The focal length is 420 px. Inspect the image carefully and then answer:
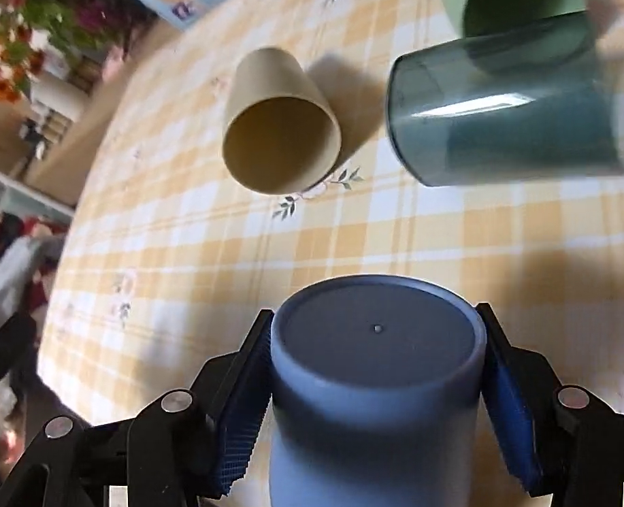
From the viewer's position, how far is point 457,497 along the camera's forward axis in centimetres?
9.5

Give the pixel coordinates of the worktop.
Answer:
[516, 229]

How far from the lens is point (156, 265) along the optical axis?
371 millimetres

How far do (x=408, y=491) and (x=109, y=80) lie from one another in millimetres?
1274

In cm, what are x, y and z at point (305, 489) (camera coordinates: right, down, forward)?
(-0.3, 5.9, 9.3)

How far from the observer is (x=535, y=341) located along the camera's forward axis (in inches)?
6.06

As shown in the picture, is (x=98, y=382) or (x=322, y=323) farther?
(x=98, y=382)

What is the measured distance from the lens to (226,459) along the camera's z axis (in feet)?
0.243

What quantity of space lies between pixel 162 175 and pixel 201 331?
0.211m

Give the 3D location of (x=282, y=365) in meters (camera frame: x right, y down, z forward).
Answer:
(-0.007, 0.025, 0.093)

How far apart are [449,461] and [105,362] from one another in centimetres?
39.2

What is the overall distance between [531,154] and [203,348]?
0.240 meters

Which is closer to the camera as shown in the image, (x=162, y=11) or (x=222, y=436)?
(x=222, y=436)

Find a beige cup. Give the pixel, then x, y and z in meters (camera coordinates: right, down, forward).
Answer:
[281, 120], at (-0.023, -0.092, 0.285)

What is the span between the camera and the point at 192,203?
36.5cm

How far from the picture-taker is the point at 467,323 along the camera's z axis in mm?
95

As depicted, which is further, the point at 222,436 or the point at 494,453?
the point at 494,453

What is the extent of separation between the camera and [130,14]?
36.23 inches

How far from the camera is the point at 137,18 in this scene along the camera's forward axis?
93.9 centimetres

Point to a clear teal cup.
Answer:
(502, 113)
